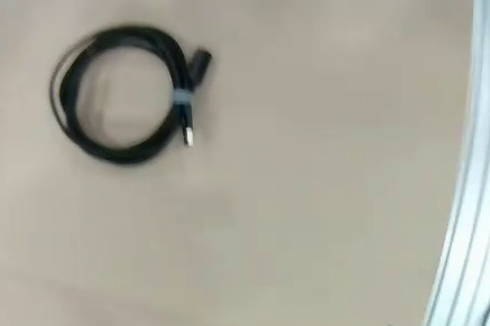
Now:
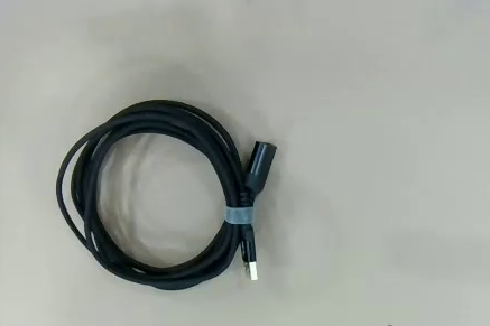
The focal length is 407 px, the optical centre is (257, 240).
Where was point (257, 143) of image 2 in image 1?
[198, 51]
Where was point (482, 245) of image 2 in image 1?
[373, 131]
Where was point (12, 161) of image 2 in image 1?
[14, 76]
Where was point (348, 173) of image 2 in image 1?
[263, 74]
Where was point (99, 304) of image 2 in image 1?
[64, 188]
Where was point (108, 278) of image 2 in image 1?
[75, 164]
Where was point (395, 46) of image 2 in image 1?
out of view
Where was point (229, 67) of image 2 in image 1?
[183, 6]
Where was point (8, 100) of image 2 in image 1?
[19, 31]
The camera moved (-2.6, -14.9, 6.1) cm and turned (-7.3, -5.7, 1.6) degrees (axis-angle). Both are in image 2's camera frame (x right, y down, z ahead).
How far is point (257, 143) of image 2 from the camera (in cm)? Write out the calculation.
In image 1: (198, 51)
Lens distortion: too large to triangulate
Depth ≈ 25.3 cm
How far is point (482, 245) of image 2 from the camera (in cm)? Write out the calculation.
In image 1: (373, 131)
Lens distortion: too large to triangulate
Depth ≈ 26.1 cm
